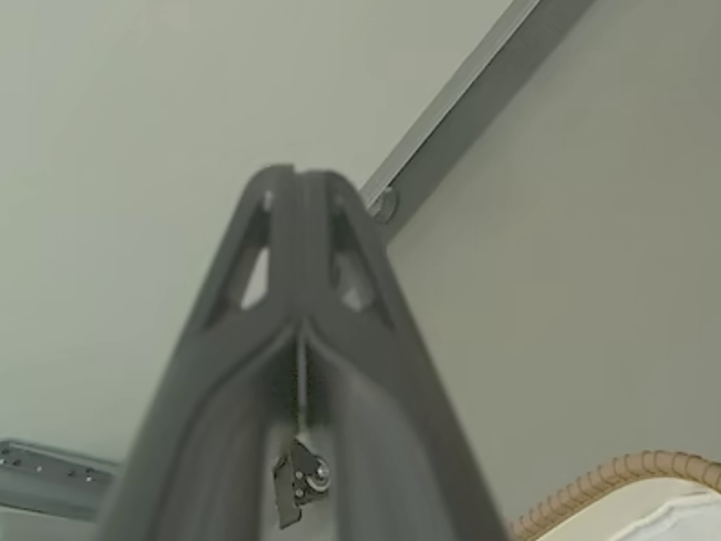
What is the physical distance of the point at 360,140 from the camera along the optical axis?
768 millimetres

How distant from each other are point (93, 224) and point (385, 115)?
27.0cm

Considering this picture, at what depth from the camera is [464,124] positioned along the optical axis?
0.843 m

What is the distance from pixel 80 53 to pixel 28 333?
30.2 centimetres

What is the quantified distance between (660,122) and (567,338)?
6.75 inches

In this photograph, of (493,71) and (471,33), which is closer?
(471,33)

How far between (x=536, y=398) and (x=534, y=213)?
0.484 feet

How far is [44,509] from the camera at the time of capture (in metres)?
0.896

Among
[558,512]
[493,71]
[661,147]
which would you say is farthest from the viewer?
[493,71]

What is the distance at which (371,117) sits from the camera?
2.473 feet

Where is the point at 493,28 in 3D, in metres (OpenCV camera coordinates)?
(0.110, -0.199, 0.722)

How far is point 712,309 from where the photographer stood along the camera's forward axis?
593 millimetres

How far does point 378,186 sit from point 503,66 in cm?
16.2

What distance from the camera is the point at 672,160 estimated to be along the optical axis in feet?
2.121

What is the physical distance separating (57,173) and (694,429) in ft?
1.639

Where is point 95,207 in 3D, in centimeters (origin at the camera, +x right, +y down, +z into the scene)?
(-22.6, -5.2, 74.6)

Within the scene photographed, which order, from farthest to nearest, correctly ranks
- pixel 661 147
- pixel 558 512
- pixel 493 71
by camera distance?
pixel 493 71 > pixel 661 147 > pixel 558 512

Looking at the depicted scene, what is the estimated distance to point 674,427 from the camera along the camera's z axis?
0.595 meters

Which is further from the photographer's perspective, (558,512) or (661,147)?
(661,147)

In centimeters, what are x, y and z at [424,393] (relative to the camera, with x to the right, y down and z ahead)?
(0.5, 1.0, 7.6)

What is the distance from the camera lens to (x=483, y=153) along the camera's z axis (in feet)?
2.667

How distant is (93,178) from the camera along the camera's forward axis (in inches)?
28.53
